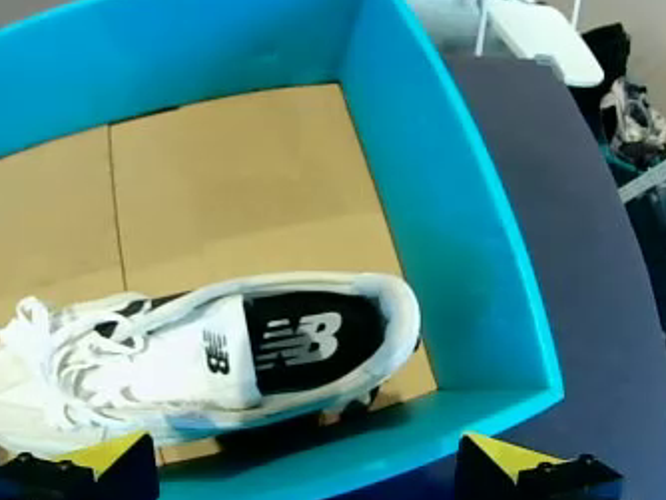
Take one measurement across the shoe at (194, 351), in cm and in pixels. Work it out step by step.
Physical size ≈ 7.0 cm
Endpoints: (188, 293), (203, 438)
Apparent size = √((203 - 188)² + (438 - 293)²) = 146 px
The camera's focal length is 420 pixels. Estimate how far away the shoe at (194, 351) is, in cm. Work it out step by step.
Depth = focal length · physical size / apparent size = 420 · 7.0 / 146 = 20.1 cm
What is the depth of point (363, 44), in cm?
28.2
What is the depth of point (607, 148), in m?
1.235
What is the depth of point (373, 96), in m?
0.296
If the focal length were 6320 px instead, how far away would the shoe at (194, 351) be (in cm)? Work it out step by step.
Depth = focal length · physical size / apparent size = 6320 · 7.0 / 146 = 303.0 cm
